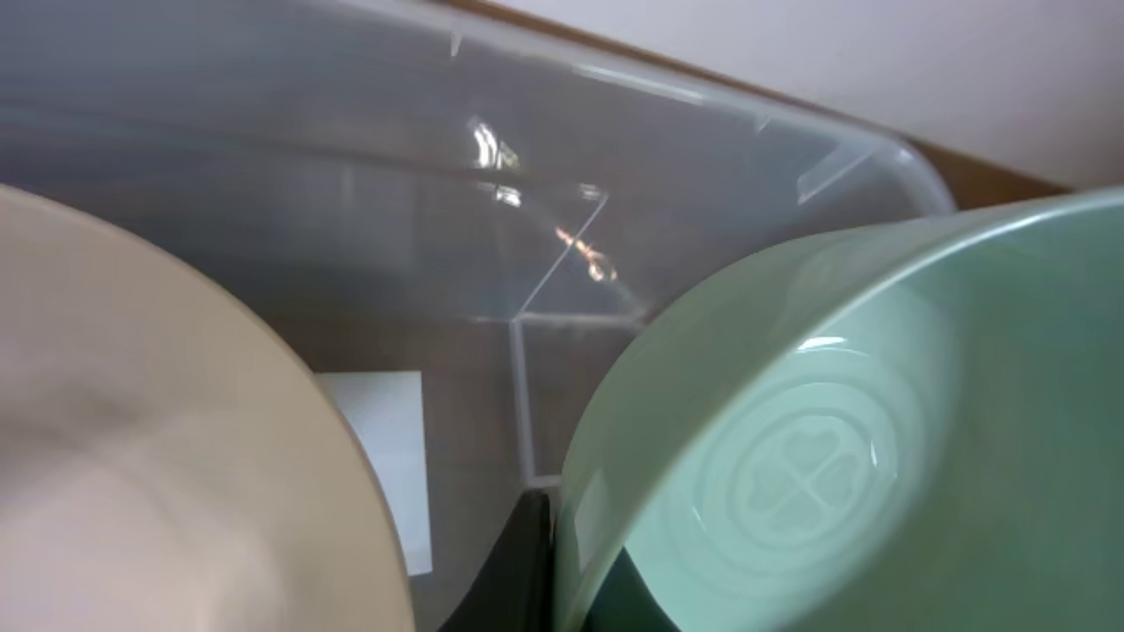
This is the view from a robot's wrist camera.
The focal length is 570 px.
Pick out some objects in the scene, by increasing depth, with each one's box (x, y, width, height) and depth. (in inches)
1. beige bowl: [0, 188, 413, 444]; 5.9 in
2. clear plastic container: [0, 0, 954, 630]; 6.8 in
3. white paper: [318, 372, 114, 204]; 8.4 in

